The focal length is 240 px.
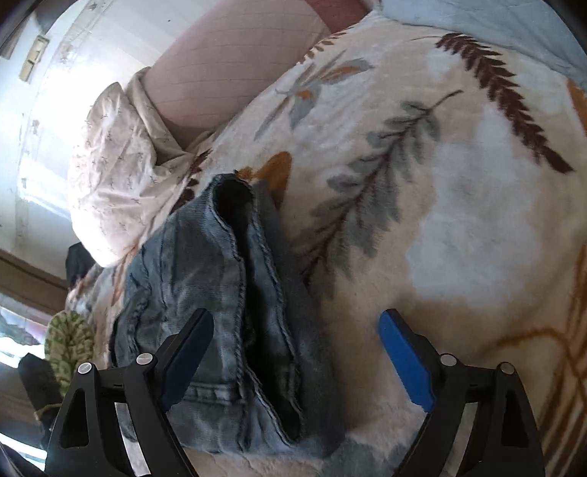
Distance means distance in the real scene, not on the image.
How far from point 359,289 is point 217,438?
0.377ft

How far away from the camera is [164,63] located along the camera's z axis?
1.010 ft

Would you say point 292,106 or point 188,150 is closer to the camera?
point 292,106

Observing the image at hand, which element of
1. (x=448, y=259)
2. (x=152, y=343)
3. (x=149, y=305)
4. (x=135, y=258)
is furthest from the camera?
(x=135, y=258)

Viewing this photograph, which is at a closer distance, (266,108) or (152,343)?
(152,343)

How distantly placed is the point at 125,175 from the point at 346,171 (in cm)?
37.3

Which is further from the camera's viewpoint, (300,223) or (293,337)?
(300,223)

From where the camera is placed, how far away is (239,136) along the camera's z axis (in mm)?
299

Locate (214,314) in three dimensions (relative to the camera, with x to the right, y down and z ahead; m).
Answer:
(-0.049, 0.046, 0.133)

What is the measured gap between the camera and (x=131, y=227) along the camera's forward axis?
1.250 feet

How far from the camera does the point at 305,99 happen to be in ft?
0.78

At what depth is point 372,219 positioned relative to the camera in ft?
0.44

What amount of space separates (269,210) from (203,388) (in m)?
0.12

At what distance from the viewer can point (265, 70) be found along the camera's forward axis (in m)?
0.33

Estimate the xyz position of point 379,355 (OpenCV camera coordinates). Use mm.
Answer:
(44, 59, 102)

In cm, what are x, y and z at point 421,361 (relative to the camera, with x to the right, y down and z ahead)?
(4.6, 4.4, 6.6)

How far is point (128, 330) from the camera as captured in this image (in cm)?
13.8

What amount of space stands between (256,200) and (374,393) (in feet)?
0.46

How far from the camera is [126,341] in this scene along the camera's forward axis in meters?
0.13

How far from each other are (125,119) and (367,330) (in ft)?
1.65

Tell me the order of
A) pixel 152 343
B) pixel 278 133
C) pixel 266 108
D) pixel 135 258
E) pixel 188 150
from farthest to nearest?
pixel 188 150, pixel 266 108, pixel 278 133, pixel 135 258, pixel 152 343

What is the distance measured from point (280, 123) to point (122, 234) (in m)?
0.38

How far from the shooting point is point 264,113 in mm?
287
